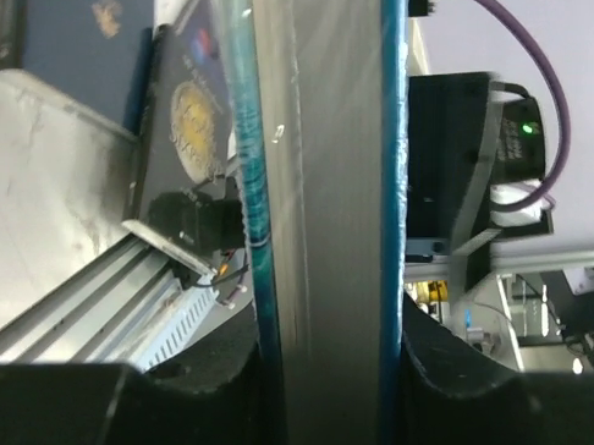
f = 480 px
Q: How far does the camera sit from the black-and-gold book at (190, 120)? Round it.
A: Approx. 20 in.
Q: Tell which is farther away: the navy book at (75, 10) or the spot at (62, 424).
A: The navy book at (75, 10).
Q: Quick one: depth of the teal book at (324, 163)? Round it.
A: Approx. 3 in.
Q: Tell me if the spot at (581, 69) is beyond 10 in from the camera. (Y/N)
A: Y.
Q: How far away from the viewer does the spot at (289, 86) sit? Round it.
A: Approx. 3 in.
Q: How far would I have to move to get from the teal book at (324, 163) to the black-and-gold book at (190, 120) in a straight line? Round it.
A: Approx. 18 in.
